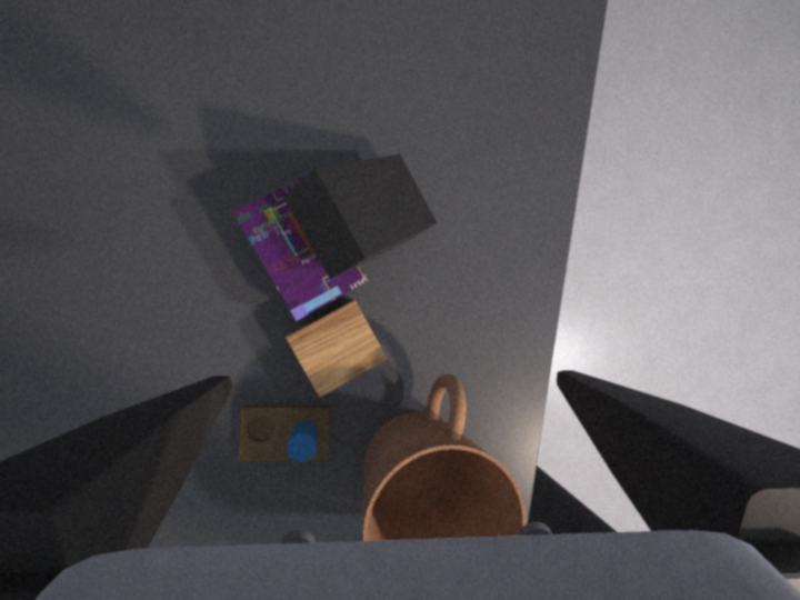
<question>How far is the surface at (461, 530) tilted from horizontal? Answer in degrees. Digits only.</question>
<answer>86</answer>
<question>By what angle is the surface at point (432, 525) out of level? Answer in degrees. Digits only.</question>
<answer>86</answer>
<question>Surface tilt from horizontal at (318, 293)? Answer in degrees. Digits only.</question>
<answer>0</answer>
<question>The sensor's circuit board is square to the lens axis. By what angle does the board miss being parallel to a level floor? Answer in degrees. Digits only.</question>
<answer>9</answer>
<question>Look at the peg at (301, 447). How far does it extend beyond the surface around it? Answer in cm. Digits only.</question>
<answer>2.7</answer>
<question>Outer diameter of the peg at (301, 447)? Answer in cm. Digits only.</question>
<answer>2.0</answer>
